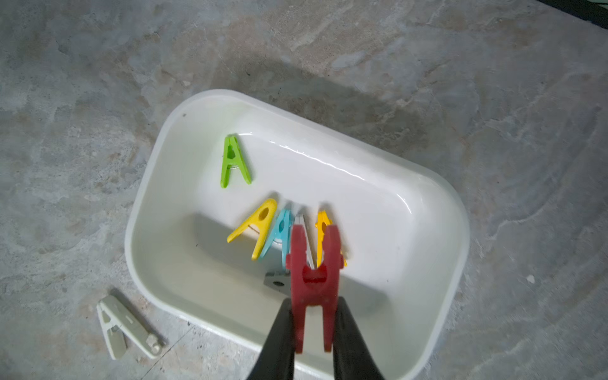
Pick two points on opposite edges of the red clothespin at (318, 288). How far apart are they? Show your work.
True span ≈ 1.7 cm
Edges: (291, 288), (338, 288)
Span in the image = 338 - 291 = 47 px
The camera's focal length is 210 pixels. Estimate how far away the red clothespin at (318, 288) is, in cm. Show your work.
Depth = focal length * true span / span in the image = 210 * 1.7 / 47 = 7.6 cm
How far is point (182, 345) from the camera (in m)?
0.223
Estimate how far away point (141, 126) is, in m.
0.221
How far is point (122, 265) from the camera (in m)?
0.222
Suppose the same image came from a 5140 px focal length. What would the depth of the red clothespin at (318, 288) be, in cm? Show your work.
Depth = focal length * true span / span in the image = 5140 * 1.7 / 47 = 185.9 cm
